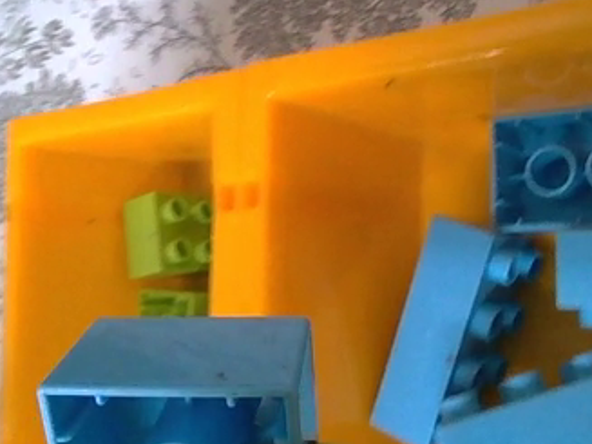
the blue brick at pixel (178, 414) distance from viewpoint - 9.2 centimeters
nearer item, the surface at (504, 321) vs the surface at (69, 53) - the surface at (504, 321)
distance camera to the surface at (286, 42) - 28.1 centimeters
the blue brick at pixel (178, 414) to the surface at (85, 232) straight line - 19.6 centimeters
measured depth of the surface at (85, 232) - 27.5 centimeters
